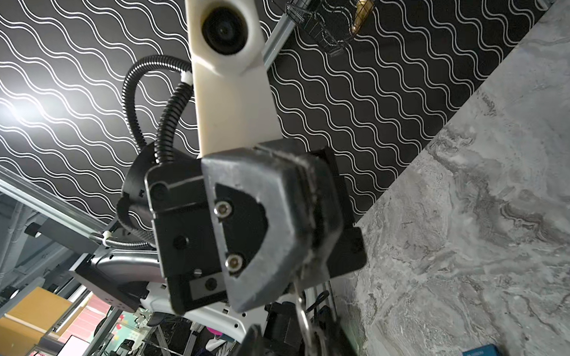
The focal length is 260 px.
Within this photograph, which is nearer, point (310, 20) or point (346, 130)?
point (310, 20)

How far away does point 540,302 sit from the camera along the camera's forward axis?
0.254m

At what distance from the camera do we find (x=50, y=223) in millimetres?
734

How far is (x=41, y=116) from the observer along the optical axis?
0.587 metres

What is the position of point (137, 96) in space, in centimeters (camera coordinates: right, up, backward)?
(-31.8, 16.3, -57.8)

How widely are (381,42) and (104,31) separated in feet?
1.862

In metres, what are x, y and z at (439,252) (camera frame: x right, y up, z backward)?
(0.243, -0.110, -0.387)

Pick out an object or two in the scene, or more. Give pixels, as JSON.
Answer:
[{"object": "small silver key", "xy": [305, 328]}]

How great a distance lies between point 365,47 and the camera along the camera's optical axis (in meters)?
0.565

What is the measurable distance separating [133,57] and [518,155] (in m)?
0.712

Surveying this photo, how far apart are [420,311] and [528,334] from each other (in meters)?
0.127

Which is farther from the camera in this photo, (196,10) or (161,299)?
(161,299)

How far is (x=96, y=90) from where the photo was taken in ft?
1.881

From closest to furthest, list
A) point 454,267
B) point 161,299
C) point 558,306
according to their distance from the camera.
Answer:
point 558,306
point 454,267
point 161,299

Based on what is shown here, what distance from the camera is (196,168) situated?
0.398 feet

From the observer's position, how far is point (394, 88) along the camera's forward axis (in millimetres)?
593

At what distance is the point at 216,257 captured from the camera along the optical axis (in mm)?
126

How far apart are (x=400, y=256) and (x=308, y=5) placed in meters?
0.486
